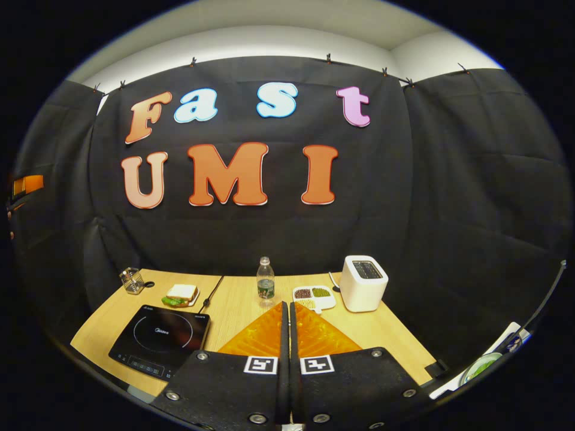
Which sits closer to the camera, pixel (291, 280) or pixel (214, 287), in this frame?
Answer:
pixel (214, 287)
Which sits closer to the camera, pixel (165, 118) or pixel (124, 251), in this frame?
Answer:
pixel (165, 118)
Which sits closer to the camera, pixel (165, 271) or pixel (295, 88), in this frame?
Answer:
pixel (295, 88)
Find the real distance, not the image one, between pixel (165, 118) and pixel (295, 88).
Answer:
0.565 m
Less than 0.4 m from the camera: is that where pixel (264, 191) is? Yes or no?
Answer:
no
distance pixel (124, 251) and pixel (291, 280)
Answer:
0.875 m
What's the length of the vector from pixel (214, 287) to pixel (264, 191)?
Answer:
0.468 m
